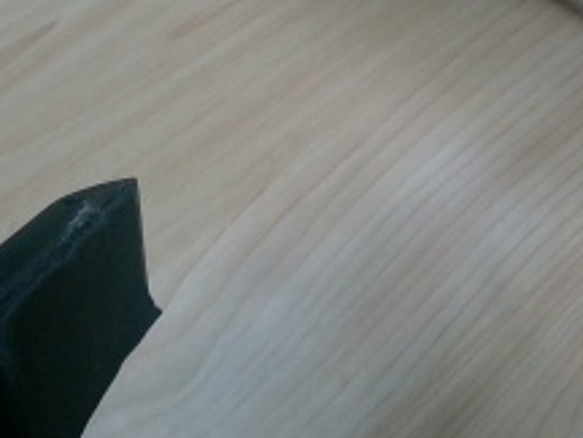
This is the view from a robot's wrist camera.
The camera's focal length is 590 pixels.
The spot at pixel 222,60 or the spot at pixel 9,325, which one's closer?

The spot at pixel 9,325

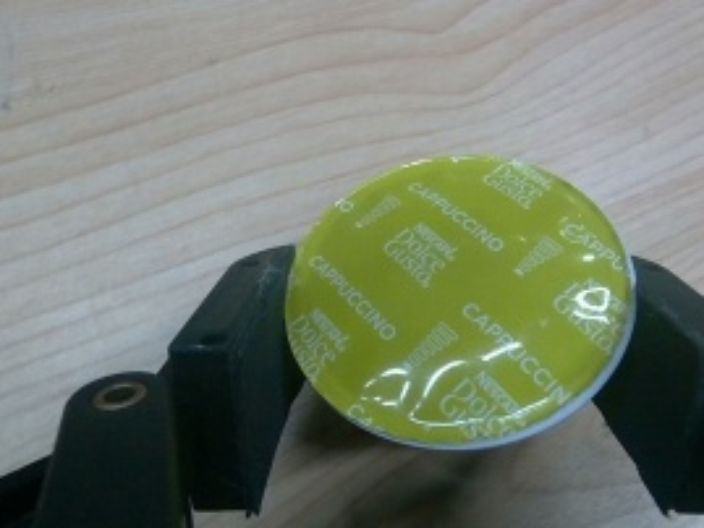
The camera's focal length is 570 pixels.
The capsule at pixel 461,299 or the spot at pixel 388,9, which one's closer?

The capsule at pixel 461,299

